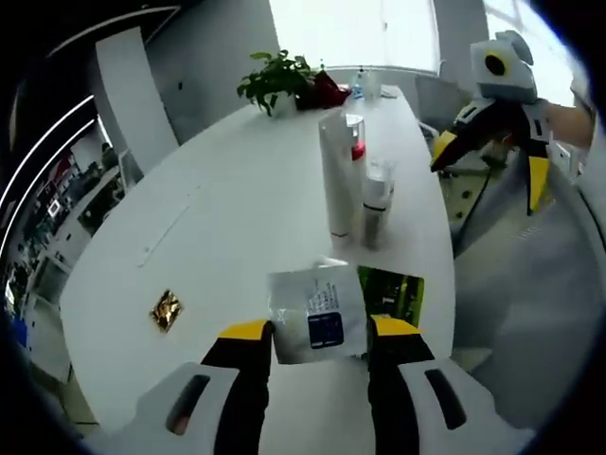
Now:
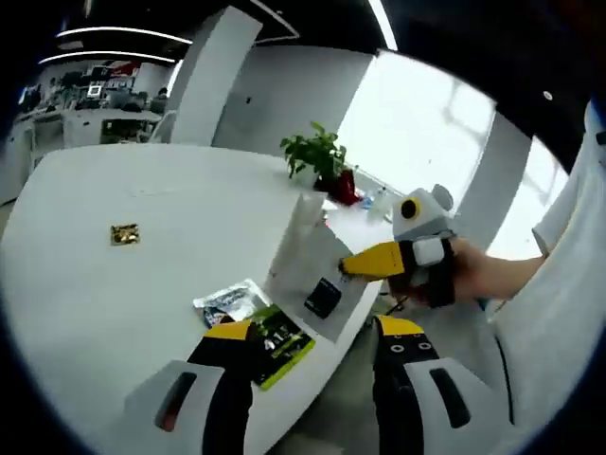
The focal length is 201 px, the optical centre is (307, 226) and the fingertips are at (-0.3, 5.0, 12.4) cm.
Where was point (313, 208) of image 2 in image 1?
[337, 130]
